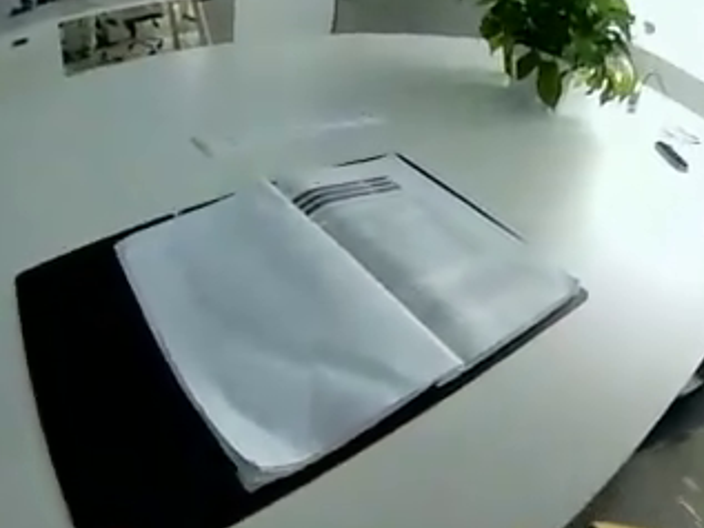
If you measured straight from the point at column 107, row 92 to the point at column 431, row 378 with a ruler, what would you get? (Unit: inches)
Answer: 32.5 inches
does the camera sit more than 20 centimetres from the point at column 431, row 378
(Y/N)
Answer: Y
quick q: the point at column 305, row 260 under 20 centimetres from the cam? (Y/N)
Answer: N
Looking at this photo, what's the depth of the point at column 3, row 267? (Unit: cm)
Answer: 39.5 centimetres
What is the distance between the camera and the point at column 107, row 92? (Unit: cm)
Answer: 78.8 centimetres
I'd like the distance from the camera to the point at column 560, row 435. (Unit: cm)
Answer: 31.4 centimetres
